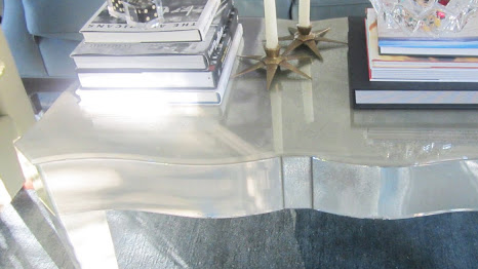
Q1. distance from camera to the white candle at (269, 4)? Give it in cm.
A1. 140.8 cm

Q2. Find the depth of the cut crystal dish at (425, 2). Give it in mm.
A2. 1406 mm

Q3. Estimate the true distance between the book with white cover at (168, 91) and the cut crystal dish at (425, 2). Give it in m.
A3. 0.504 m

